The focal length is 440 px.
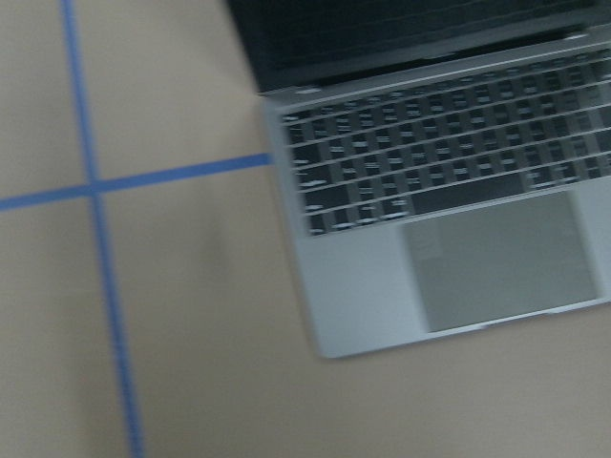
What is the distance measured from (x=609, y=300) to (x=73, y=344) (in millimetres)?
425

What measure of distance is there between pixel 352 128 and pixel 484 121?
0.343ft

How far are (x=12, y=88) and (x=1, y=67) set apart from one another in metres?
0.022

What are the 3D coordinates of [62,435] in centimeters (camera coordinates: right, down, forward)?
(-19.5, 16.4, 35.3)

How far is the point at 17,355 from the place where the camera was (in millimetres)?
358

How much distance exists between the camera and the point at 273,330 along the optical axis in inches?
13.90

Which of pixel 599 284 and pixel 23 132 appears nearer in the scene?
pixel 599 284

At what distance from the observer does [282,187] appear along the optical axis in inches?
14.08

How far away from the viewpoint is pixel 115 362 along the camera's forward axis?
1.169 ft

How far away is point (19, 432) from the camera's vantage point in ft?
1.163

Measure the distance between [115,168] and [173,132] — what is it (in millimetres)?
57

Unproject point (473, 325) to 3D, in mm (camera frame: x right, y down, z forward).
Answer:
(130, 74, 344)

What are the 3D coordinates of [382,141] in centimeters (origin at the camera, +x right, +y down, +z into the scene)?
(6.1, -7.1, 35.4)

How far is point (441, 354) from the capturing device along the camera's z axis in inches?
13.64

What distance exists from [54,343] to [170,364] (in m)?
0.097

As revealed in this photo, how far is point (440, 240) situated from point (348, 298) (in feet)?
0.278

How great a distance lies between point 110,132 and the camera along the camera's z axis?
36.9 centimetres

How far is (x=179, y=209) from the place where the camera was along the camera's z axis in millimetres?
363

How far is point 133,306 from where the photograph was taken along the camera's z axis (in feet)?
1.176

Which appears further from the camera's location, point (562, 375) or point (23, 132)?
point (23, 132)
